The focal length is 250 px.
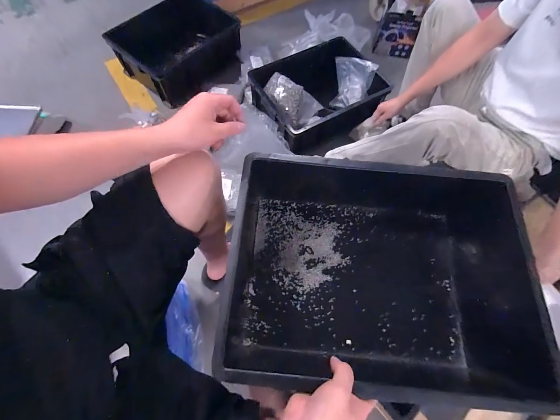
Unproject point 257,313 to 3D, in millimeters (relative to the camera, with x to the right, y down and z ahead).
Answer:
(-46, 208, 514)

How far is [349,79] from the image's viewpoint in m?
1.098

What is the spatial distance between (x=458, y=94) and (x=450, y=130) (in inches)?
14.21

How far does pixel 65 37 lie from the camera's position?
124.0cm

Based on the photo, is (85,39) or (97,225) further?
(85,39)

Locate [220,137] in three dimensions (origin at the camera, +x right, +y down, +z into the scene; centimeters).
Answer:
(-9.6, -11.7, 40.8)

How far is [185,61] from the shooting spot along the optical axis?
1204mm

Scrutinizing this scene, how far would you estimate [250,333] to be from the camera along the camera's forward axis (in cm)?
50.3

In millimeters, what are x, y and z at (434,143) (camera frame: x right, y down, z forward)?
(378, -163, 630)

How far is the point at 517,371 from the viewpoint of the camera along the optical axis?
449 mm

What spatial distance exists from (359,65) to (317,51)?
0.190m

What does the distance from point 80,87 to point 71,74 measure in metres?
0.063

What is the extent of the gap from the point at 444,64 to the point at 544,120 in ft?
1.054

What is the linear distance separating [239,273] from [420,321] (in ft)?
1.245

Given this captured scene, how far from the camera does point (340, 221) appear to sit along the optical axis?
0.586 metres

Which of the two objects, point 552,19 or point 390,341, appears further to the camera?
point 552,19

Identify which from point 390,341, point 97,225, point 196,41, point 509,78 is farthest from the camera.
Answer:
point 196,41

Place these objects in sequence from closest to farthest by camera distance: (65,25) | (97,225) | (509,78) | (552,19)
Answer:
(97,225)
(552,19)
(509,78)
(65,25)

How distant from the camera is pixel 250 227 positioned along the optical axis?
572 mm

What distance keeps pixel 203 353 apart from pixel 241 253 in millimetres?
365

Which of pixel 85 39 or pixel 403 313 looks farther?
pixel 85 39

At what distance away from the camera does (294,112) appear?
99.3cm

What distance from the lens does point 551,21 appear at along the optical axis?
594 mm
